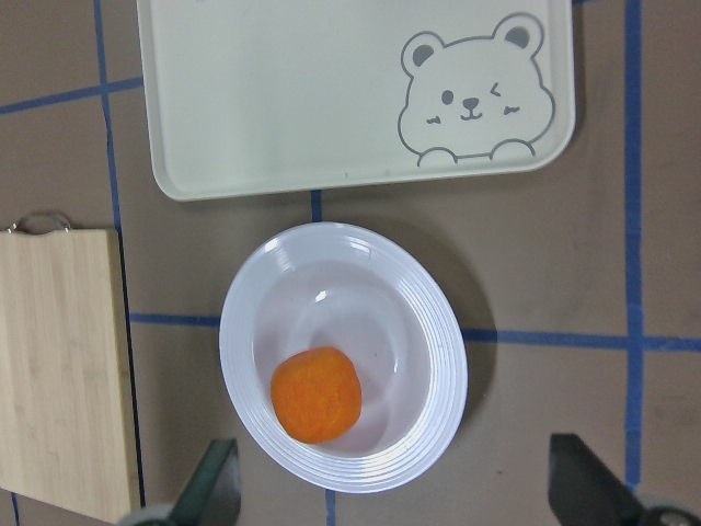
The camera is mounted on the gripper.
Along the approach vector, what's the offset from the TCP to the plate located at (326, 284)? 28 cm
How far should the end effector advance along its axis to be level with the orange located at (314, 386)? 22 cm
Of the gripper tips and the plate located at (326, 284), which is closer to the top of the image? the plate located at (326, 284)
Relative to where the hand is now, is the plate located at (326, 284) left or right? left
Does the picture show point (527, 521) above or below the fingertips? below
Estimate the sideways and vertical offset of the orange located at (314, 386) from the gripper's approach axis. 4 cm left, then 6 cm down
